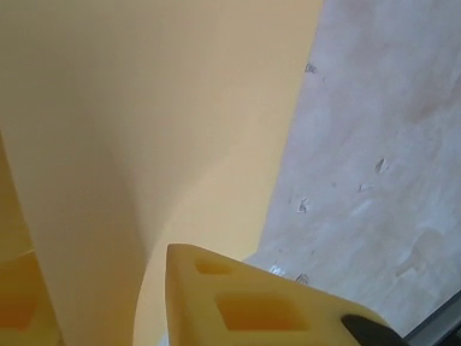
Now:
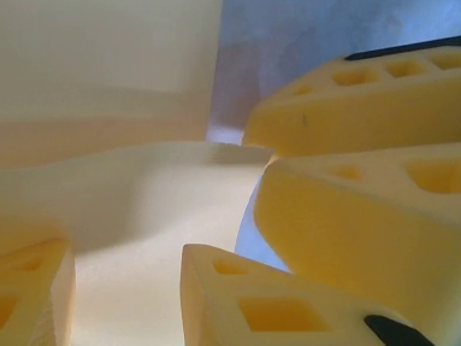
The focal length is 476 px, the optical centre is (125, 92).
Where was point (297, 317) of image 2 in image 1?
on the gripper
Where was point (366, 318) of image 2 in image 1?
on the gripper
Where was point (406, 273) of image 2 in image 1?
out of view
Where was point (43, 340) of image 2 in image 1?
on the gripper
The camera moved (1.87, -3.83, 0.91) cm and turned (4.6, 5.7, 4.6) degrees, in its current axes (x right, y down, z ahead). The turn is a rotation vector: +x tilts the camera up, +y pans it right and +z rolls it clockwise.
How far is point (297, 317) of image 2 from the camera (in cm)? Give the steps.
Match in image 1: it moves with the camera, so can't triangulate
Depth by eye ≈ 7.0 cm
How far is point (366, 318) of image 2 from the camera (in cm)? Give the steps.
Match in image 1: it moves with the camera, so can't triangulate
Depth by eye ≈ 6.2 cm
